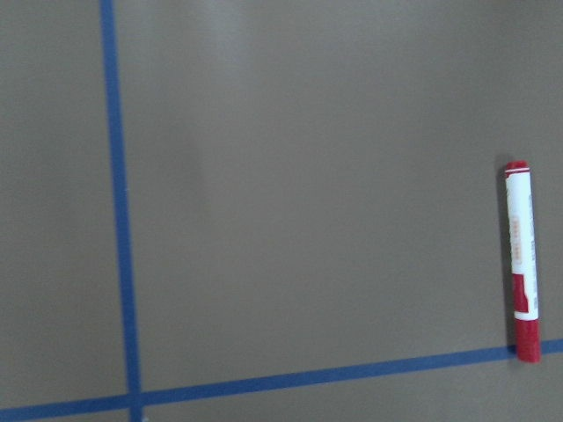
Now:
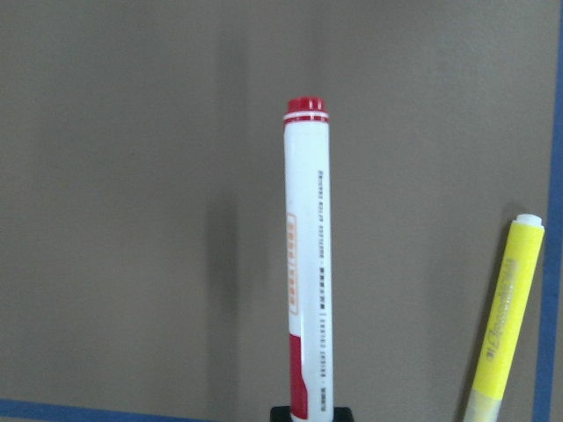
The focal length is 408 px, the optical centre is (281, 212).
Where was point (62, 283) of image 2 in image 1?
[257, 291]
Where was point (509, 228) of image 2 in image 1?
out of view
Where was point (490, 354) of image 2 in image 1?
out of view
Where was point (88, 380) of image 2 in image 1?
[289, 365]
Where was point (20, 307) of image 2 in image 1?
[225, 316]
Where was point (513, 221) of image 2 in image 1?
out of view
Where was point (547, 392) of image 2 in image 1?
out of view
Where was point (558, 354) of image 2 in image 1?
out of view
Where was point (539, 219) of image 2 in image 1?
out of view
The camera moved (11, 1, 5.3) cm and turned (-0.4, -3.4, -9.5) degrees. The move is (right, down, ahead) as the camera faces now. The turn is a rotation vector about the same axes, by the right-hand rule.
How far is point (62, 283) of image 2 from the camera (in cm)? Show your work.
Same point in image 1: (257, 291)
Lens distortion: small
Without the rotation = (257, 291) rotated by (0.4, 3.4, 9.5) degrees = (269, 285)
Parallax in x = 269 - 62 = 207 px
Pixels from centre = 269 - 281 = -12 px
Depth = (focal length · move right - pixels from centre · move ahead) / parallax = (408 · 11 - (-12) · 5.3) / 207 = (4488 - (-63.6)) / 207 = 4551.6 / 207 = 22.0 cm
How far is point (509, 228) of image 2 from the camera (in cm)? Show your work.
Same point in image 1: out of view, so can't triangulate
Depth ≈ 22.2 cm
